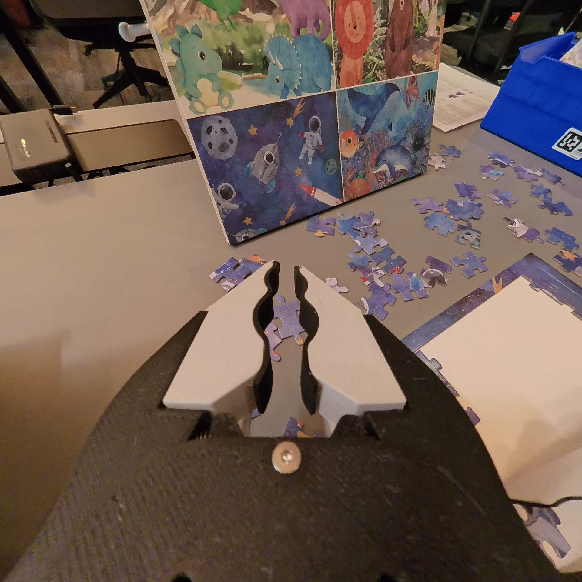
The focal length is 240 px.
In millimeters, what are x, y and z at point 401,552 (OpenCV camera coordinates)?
(18, 42, 39)

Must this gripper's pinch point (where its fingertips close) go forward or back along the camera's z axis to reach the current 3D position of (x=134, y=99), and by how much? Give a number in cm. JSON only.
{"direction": "forward", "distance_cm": 161.6}

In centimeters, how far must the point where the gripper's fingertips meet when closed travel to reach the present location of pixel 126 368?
15.1

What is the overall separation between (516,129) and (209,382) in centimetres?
59.7

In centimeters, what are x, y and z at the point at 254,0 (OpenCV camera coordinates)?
(-2.7, -22.1, 18.5)

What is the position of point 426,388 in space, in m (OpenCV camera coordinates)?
(0.038, 0.027, 0.068)

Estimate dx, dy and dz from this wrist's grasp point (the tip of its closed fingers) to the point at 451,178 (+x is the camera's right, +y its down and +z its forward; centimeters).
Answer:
(23.3, -14.9, 20.1)

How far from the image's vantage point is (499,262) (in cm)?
27.5

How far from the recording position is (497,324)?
0.760 ft

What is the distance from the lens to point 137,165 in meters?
0.33

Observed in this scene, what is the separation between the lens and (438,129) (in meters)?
0.42

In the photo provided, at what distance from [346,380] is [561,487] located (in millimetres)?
175

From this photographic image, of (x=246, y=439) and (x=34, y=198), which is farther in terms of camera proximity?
(x=34, y=198)

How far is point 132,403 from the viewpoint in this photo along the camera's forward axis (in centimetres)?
6.4

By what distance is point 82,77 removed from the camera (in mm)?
1948

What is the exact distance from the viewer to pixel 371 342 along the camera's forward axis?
0.08 metres

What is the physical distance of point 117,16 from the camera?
1.12 m

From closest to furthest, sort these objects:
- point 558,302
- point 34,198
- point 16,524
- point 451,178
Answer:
point 16,524, point 558,302, point 34,198, point 451,178

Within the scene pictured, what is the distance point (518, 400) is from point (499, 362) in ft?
0.10

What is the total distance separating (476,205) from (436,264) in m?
0.14

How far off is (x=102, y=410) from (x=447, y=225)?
0.39 meters

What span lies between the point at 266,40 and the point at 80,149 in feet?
0.95

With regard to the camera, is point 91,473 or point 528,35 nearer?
point 91,473

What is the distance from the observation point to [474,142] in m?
0.41

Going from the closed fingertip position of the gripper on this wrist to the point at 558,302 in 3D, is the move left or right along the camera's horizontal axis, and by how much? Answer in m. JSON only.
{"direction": "right", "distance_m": 0.272}

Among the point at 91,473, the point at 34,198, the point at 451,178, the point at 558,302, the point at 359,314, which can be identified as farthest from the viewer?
the point at 451,178
